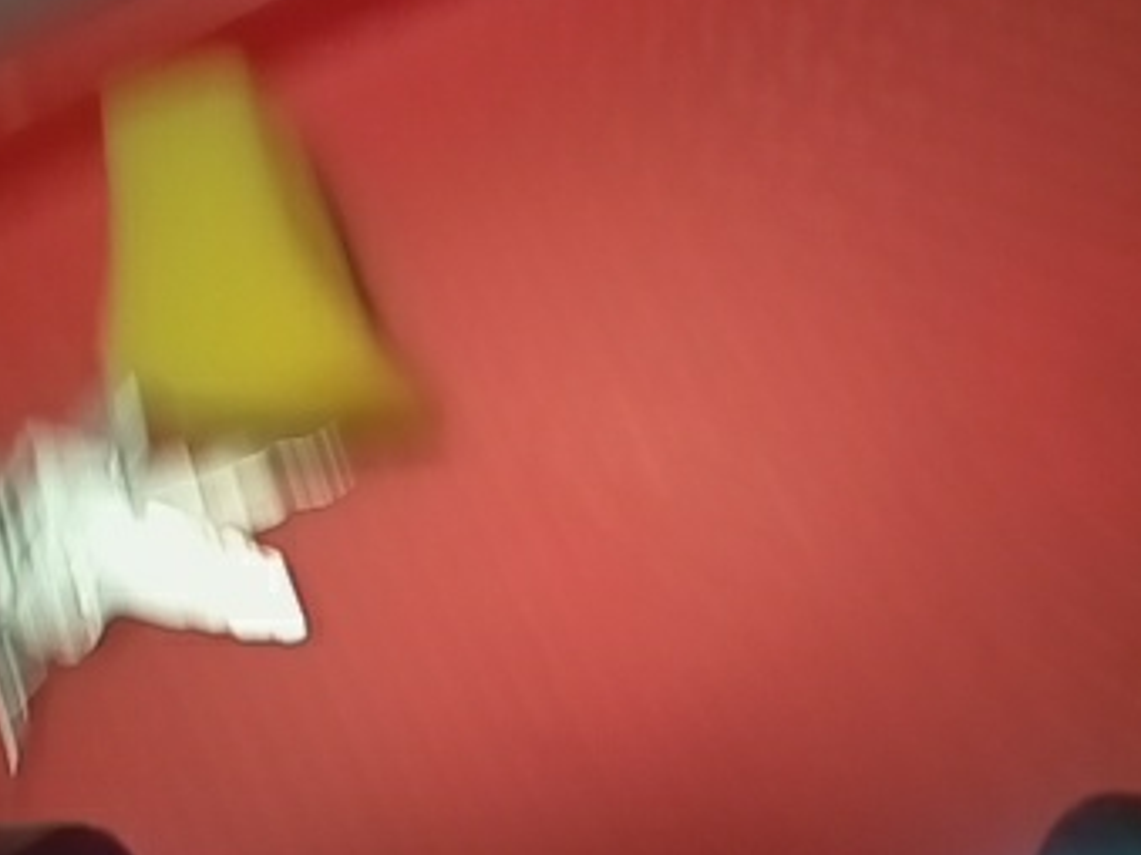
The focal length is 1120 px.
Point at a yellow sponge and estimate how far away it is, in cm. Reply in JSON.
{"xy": [240, 331], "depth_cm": 16.8}
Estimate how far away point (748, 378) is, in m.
0.195
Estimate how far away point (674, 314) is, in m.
0.197
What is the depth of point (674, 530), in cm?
19.2
